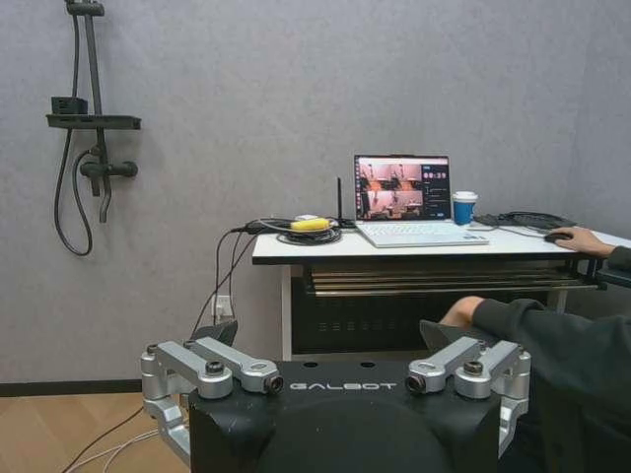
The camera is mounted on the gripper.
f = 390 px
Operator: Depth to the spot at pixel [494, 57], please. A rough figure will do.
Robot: ~143 cm
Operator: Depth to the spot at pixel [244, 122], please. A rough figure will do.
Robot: ~143 cm
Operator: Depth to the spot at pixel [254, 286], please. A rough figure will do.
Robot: ~156 cm
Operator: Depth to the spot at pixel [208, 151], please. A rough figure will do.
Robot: ~145 cm
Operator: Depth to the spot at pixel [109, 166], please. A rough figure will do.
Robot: ~138 cm
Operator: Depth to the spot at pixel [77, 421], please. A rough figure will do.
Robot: ~146 cm
